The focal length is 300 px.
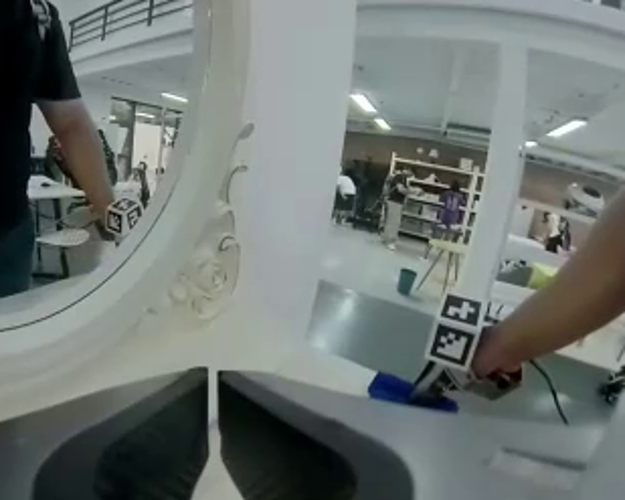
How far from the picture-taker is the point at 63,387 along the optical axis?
0.233 meters

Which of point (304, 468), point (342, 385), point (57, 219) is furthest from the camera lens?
point (57, 219)

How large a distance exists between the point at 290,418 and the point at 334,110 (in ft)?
3.178

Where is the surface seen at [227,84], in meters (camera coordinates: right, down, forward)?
(-0.098, -0.214, 0.348)

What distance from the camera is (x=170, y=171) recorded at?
0.351 m

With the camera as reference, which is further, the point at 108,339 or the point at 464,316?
the point at 464,316

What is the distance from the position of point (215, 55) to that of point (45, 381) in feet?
1.391

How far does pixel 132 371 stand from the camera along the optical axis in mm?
326

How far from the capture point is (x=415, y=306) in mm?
3618

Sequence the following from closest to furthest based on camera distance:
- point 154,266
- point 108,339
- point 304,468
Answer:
point 304,468 → point 108,339 → point 154,266

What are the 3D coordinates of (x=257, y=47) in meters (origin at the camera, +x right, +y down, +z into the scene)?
(-0.064, -0.304, 0.401)

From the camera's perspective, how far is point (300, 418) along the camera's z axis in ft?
0.255

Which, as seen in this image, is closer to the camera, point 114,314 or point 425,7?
point 114,314

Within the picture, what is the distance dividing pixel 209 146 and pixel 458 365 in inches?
17.74

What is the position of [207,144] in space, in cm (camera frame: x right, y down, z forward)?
(-12.9, -13.6, 35.9)

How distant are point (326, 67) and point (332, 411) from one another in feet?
2.832

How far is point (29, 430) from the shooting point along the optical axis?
47 mm

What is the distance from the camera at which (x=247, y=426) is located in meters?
0.090

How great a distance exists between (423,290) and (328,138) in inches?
140.79

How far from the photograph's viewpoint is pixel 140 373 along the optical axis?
336 millimetres

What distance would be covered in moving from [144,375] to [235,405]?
32.6 centimetres

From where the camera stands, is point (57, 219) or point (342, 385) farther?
point (57, 219)

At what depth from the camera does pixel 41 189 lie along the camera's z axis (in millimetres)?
1713
